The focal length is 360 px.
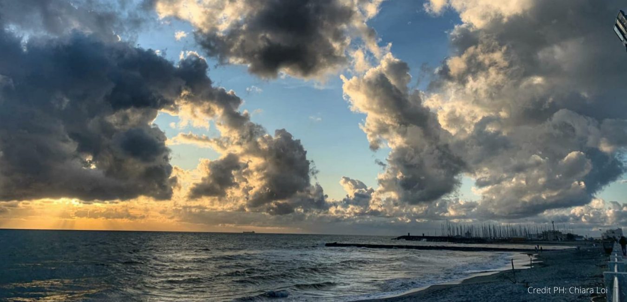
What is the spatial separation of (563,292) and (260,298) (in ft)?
76.4

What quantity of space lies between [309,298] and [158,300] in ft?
47.6

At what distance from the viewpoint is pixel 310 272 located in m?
53.8

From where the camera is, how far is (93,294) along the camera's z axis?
3666cm

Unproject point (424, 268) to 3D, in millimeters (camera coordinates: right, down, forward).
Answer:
(18305, 19379, 59188)

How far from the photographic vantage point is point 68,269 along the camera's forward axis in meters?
57.8

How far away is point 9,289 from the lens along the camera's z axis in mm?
39375

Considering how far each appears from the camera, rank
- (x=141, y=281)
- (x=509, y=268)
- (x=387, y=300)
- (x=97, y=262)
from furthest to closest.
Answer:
(x=97, y=262), (x=509, y=268), (x=141, y=281), (x=387, y=300)

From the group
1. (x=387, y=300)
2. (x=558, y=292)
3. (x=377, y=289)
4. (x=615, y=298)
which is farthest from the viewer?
(x=377, y=289)

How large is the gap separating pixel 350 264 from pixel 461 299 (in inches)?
1753

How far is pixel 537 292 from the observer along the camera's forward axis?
24.5 metres

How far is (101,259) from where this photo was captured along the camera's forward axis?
2955 inches

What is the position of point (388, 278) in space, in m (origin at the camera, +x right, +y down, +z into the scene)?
(9.71, 16.34, 46.06)

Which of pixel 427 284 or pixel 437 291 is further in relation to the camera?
pixel 427 284

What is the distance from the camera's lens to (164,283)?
4488cm

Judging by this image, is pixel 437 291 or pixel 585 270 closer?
pixel 437 291

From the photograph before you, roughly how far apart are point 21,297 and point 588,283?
162 feet

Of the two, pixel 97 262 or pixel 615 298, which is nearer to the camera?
pixel 615 298

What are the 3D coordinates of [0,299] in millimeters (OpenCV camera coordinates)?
(-29245, 13896, 33438)

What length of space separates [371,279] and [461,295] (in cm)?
1960

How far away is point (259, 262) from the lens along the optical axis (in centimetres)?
7144

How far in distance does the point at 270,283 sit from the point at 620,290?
4125 cm

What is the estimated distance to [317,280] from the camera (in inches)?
1774
